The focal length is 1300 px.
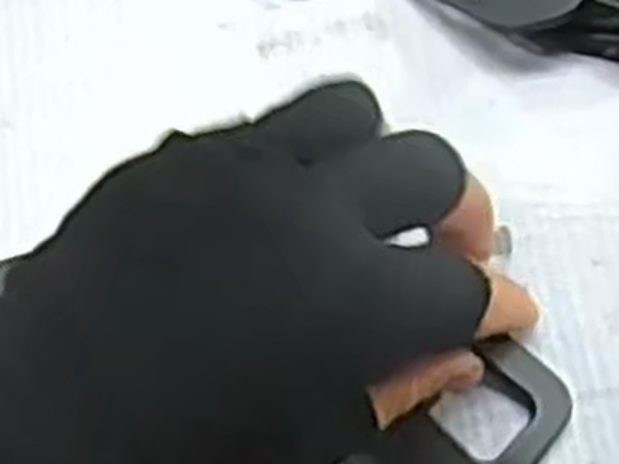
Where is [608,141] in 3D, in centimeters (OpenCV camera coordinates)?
(7.4, -2.3, 32.4)

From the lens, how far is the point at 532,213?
12.45 inches

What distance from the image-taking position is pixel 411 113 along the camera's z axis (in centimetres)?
32.5

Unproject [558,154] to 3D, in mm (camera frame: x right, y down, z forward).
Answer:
(62, -19, 323)

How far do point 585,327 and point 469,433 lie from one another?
0.124 feet

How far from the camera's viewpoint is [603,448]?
11.62 inches

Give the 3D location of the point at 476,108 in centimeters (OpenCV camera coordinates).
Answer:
(4.2, -3.1, 32.6)

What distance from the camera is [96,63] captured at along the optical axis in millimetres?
329

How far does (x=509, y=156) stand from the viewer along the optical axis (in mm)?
322

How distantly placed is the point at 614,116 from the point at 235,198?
12.1 cm

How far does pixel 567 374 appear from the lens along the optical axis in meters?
0.30

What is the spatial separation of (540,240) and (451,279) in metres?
0.07

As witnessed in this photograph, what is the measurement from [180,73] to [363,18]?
0.05m

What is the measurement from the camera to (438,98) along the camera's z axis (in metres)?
0.33

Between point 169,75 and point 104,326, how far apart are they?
107mm

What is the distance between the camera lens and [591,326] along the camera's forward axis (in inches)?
12.05

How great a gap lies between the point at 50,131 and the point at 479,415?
12.6cm

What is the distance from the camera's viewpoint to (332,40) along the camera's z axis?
1.088ft
